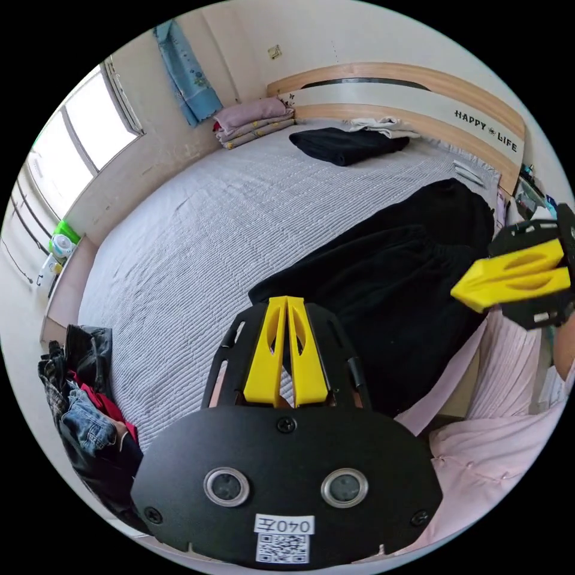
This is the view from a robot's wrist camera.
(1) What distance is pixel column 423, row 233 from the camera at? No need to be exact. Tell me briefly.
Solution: About 27 cm from the camera.
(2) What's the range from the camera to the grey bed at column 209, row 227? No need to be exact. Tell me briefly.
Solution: It's roughly 52 cm from the lens.
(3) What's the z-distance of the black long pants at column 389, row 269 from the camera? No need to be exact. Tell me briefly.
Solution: Somewhere near 26 cm.
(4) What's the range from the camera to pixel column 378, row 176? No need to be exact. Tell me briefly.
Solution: Around 47 cm.
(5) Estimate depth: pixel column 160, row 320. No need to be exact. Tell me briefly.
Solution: That's 37 cm.
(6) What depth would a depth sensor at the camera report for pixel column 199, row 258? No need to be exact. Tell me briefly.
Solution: Estimated at 44 cm.
